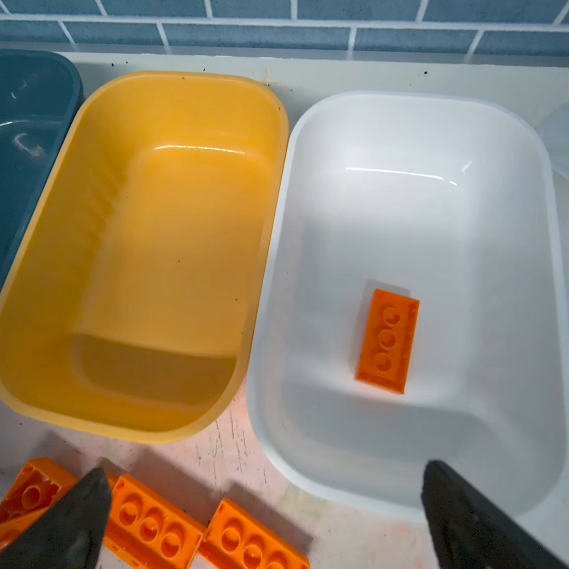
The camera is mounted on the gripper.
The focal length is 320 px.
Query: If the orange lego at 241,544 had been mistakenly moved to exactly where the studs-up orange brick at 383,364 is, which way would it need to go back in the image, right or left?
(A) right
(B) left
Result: B
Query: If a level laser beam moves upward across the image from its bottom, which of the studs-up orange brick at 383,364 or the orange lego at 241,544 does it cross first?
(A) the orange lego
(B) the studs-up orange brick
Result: A
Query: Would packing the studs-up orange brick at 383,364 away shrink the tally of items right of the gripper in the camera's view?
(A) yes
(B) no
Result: A
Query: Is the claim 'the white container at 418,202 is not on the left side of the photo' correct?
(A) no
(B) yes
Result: B
